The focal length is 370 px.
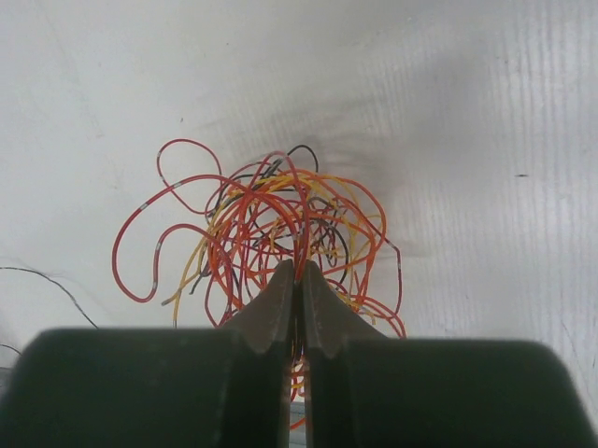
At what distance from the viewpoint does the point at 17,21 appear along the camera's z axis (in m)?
0.27

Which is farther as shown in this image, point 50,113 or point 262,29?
point 50,113

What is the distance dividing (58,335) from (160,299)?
33.0 centimetres

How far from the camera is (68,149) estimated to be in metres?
0.31

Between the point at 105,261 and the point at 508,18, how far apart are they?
362 millimetres

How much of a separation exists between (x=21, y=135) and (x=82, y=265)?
0.13 meters

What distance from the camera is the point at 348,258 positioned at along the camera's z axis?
224 millimetres

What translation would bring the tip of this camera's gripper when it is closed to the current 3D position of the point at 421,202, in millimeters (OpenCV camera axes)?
(72, -33, 61)

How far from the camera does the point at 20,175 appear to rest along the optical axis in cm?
34.6

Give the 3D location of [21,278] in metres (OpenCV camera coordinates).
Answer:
(-0.328, 0.059, 0.426)

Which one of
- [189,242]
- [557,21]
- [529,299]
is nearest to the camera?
[557,21]

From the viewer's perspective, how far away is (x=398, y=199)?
0.705ft

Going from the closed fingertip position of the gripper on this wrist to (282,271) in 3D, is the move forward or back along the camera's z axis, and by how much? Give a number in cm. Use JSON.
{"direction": "back", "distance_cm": 2.4}

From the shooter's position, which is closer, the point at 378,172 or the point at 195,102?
the point at 378,172

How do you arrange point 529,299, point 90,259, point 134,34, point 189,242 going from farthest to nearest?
point 90,259
point 189,242
point 134,34
point 529,299

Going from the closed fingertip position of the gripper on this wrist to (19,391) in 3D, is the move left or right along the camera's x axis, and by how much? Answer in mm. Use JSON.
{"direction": "left", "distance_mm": 23}

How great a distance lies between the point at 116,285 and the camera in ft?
1.18

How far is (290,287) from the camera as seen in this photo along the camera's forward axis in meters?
0.11

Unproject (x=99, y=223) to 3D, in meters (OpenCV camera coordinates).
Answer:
(-0.182, -0.005, 0.329)

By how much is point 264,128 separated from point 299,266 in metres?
0.12

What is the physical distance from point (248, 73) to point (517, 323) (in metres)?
0.22

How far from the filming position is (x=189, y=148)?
0.26 meters

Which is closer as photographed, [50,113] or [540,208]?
[540,208]

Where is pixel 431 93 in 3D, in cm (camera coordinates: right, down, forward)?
(6.8, -7.0, 18.7)

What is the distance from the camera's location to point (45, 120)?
304 mm

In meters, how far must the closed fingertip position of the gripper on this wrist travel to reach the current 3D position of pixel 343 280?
0.08
